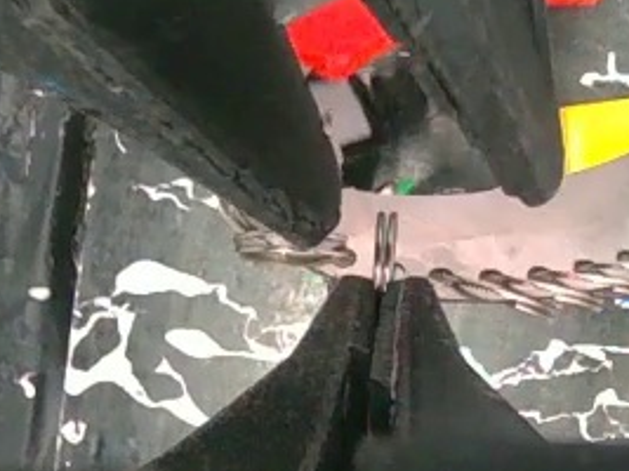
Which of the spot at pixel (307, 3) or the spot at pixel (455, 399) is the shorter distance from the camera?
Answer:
The spot at pixel (455, 399).
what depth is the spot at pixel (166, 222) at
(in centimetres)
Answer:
27.3 cm.
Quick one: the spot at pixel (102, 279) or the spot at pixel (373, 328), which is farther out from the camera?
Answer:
The spot at pixel (102, 279).
